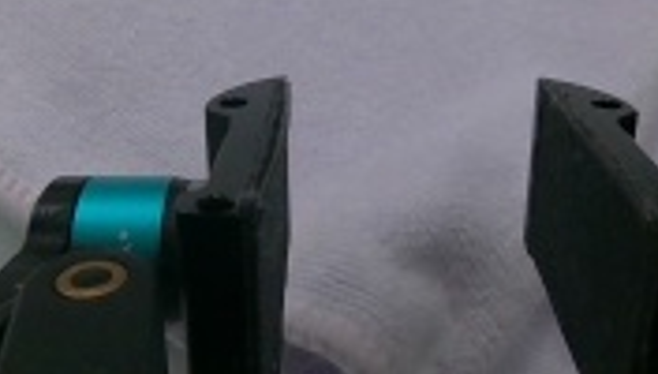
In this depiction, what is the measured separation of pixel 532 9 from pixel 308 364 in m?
0.104

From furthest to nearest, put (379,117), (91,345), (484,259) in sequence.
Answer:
(379,117)
(484,259)
(91,345)

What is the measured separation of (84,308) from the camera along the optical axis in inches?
2.69

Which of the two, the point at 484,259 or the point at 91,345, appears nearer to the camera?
the point at 91,345

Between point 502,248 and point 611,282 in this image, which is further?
point 502,248

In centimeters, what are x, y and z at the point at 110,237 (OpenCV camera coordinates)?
(-2.1, 0.5, 8.1)

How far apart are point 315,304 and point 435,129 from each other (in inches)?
2.33

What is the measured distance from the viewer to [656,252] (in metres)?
0.075

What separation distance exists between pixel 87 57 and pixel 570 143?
11.0 centimetres

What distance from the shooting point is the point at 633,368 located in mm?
78

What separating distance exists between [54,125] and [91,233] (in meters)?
0.084

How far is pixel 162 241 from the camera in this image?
0.080 metres

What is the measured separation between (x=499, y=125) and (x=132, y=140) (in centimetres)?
7.3

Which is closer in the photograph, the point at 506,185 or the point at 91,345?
the point at 91,345

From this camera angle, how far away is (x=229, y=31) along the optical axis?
17.7 centimetres

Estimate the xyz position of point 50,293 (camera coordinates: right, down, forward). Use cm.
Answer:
(-2.4, 0.9, 7.0)

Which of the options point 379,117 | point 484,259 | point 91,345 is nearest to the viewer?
point 91,345

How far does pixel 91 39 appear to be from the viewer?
17.1cm

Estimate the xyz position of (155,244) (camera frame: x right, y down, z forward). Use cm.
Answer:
(-1.7, 0.5, 8.0)

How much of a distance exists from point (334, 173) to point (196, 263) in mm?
81

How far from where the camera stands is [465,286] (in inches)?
5.18

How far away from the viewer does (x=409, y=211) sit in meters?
0.141

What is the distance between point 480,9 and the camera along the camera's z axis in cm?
18.2
